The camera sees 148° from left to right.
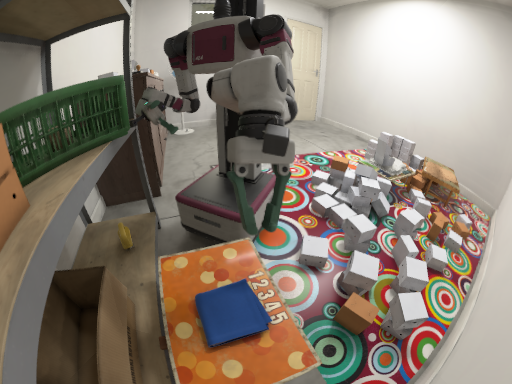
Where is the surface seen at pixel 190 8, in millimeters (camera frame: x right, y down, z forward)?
(-1010, -2828, 1992)

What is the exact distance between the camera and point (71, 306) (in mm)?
380

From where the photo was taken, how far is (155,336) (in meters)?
0.436

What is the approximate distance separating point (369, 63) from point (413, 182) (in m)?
2.216

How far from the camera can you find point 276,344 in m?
0.387

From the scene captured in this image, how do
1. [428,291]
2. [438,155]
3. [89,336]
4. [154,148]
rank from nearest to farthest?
[89,336] → [428,291] → [154,148] → [438,155]

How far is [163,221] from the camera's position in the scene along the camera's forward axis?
105.0 centimetres

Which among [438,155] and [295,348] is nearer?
[295,348]

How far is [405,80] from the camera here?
1.872 m

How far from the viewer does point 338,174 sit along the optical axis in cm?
139.1

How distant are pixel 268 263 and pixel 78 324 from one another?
32.74 inches

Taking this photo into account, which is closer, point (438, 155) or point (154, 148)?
point (154, 148)

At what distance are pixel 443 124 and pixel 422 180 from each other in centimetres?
111.9

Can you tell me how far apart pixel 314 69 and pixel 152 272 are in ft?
13.178

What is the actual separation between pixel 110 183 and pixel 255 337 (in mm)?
1243

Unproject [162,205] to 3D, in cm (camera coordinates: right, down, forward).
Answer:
(-60.4, 8.7, 118.0)

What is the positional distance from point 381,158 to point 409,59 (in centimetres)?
191.5

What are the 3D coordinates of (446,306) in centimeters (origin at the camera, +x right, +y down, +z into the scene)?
(91.9, 55.2, 51.4)

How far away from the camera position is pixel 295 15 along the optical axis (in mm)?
2491

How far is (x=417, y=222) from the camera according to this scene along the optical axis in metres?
0.854

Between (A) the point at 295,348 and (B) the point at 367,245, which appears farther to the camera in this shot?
(B) the point at 367,245

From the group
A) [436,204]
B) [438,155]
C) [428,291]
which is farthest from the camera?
[438,155]

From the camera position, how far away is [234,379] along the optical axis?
30.4 centimetres
